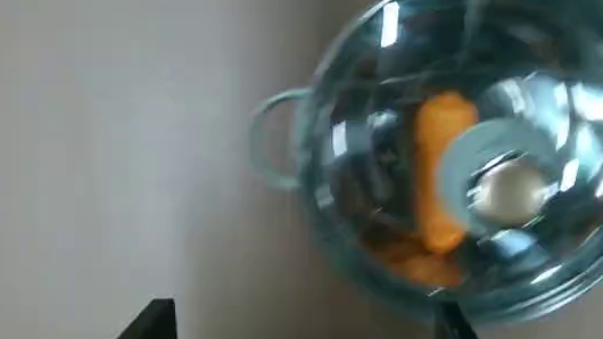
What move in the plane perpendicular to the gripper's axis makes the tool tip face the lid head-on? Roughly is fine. 9 centimeters to the right, 5 centimeters up
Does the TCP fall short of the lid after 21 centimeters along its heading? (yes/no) no
